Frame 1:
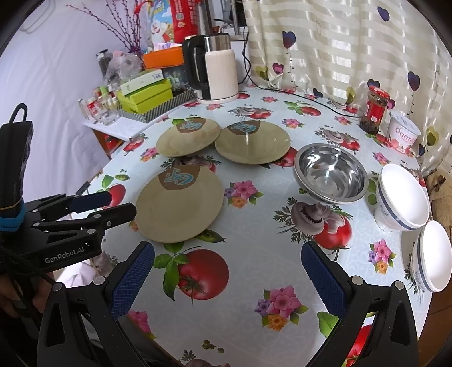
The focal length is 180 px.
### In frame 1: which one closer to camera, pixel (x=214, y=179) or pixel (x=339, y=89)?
Pixel (x=214, y=179).

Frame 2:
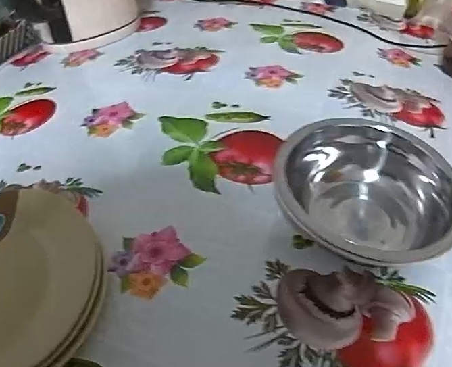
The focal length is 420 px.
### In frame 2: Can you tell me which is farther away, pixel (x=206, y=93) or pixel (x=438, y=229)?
Pixel (x=206, y=93).

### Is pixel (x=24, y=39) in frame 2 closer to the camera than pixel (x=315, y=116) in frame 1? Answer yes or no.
No.

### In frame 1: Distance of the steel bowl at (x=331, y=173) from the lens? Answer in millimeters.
268 mm.

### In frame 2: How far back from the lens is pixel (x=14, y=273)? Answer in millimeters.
230 mm.

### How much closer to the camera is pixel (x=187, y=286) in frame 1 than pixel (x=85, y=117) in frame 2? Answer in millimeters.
204 mm.

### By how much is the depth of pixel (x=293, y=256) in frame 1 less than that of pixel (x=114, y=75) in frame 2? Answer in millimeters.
252 mm.

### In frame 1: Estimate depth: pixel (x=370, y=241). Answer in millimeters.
183 mm.

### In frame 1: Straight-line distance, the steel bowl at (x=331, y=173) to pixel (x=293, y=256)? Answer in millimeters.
165 mm.

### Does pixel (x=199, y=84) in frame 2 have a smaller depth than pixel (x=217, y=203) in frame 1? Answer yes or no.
No.

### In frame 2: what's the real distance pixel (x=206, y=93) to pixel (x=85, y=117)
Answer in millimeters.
119 mm.

